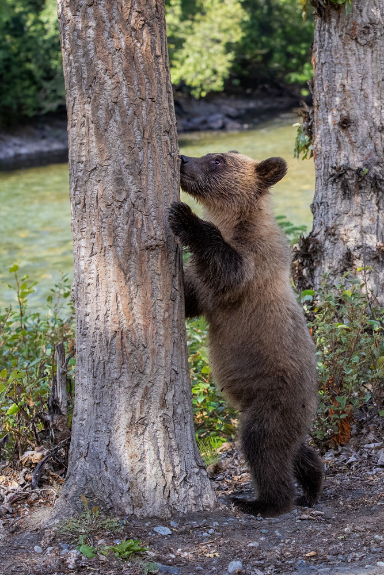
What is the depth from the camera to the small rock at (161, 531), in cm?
610.9
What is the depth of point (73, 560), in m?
5.598
